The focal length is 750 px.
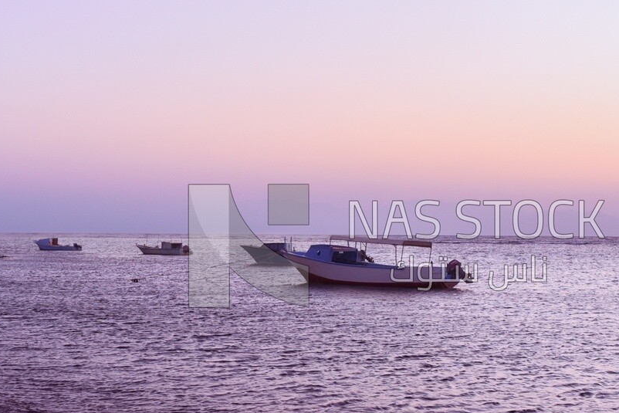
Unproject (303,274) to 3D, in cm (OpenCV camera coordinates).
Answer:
(-33, 468, 5102)

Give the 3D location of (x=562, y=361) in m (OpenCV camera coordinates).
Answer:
(7.32, 4.51, 20.75)

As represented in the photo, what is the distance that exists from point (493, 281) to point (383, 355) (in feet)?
132

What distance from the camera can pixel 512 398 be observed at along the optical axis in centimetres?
1574

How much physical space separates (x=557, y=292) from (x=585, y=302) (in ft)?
28.8

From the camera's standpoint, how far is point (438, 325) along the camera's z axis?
3059 centimetres

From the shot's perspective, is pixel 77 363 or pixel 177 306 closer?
pixel 77 363

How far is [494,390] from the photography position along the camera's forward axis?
1670cm

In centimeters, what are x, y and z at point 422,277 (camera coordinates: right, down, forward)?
(733, 462, 4756)

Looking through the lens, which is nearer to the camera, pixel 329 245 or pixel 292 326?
pixel 292 326

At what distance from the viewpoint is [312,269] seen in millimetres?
49300

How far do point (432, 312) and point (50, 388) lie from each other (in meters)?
22.5

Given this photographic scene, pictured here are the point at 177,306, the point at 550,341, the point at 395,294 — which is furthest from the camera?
the point at 395,294

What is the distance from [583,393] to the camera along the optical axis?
53.3 feet

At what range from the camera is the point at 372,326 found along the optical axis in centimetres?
2984

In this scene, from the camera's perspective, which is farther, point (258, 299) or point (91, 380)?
point (258, 299)

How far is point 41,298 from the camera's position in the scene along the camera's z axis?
40206 mm

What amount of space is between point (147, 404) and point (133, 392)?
1418 mm

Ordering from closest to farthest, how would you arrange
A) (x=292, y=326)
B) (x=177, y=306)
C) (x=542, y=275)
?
(x=292, y=326), (x=177, y=306), (x=542, y=275)

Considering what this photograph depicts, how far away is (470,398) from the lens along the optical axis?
51.9 feet

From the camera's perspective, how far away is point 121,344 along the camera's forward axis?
2399 centimetres

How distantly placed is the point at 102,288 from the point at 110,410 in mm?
36076

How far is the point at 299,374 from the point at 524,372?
5.93m
